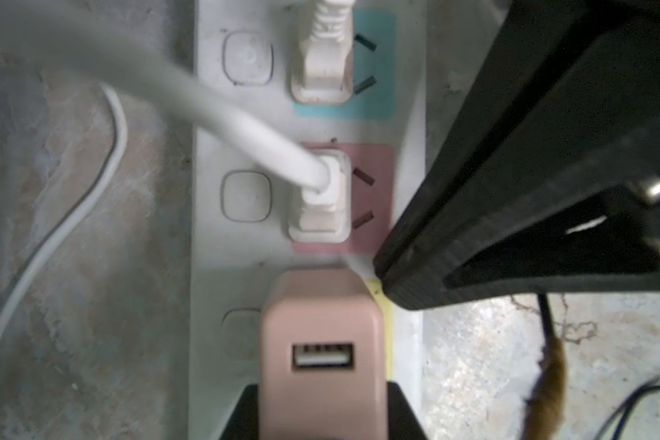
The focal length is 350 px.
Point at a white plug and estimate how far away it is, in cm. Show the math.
Position in the image: (322, 59)
Edges: (297, 28), (353, 31)
Apparent size = sqrt((353 - 297)**2 + (31 - 28)**2) = 56 px
True size ~ 1.6 cm
Depth = focal length * true size / apparent size = 350 * 1.6 / 56 = 10.0 cm
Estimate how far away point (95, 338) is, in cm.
13.6
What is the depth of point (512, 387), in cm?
15.0
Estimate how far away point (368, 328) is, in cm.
7.1
